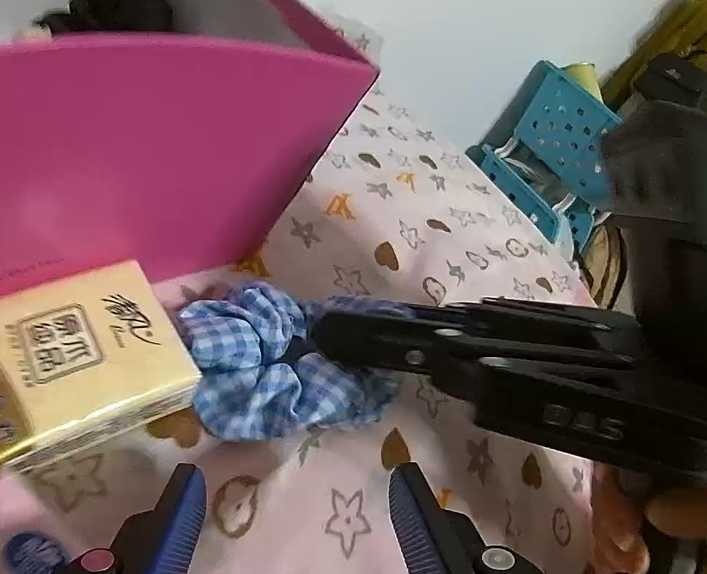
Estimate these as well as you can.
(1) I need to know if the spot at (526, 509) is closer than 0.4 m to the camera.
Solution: yes
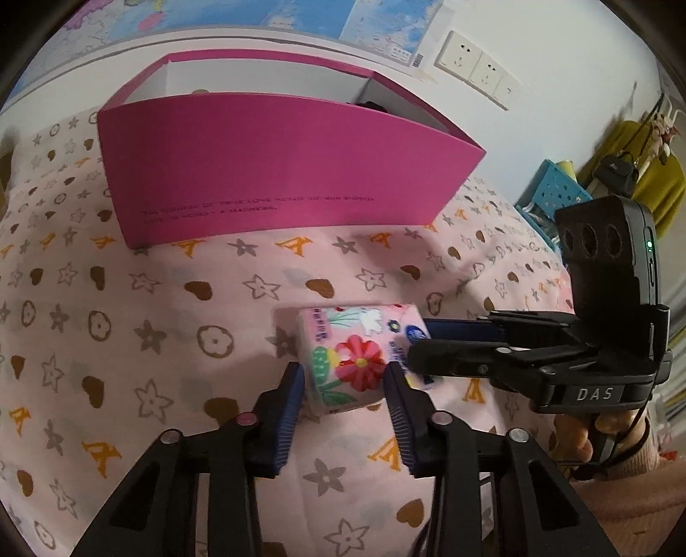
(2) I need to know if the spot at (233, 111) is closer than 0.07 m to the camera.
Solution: no
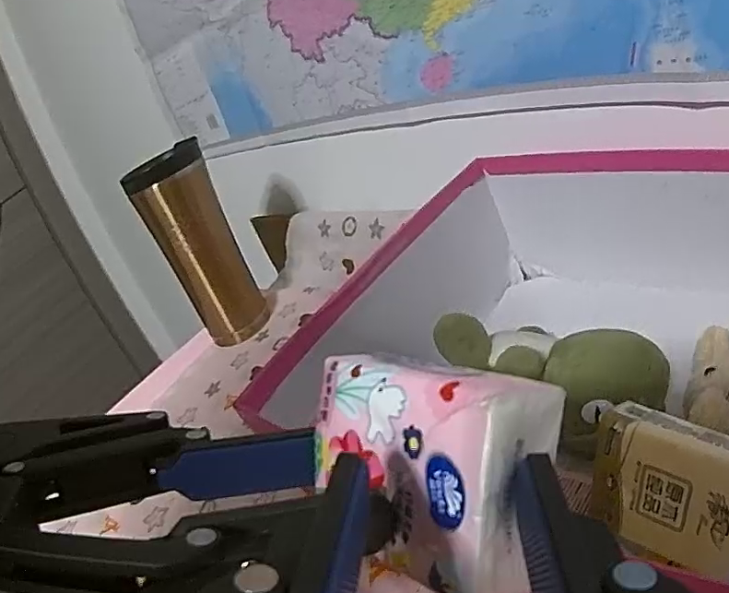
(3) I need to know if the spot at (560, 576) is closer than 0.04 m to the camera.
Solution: no
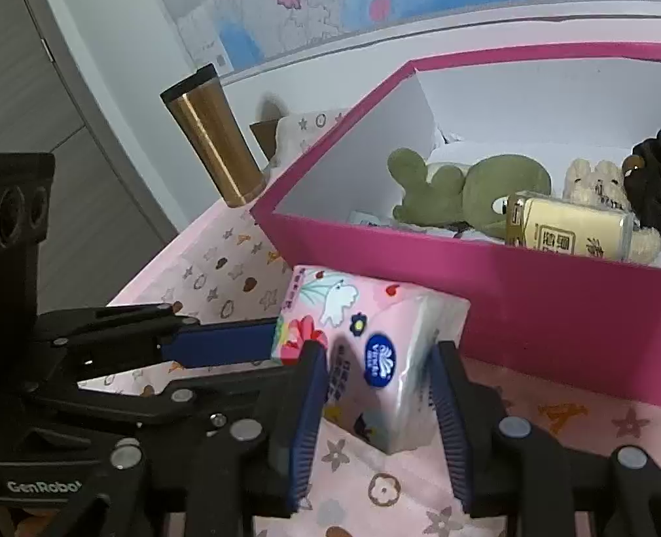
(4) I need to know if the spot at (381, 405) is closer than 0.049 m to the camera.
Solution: no
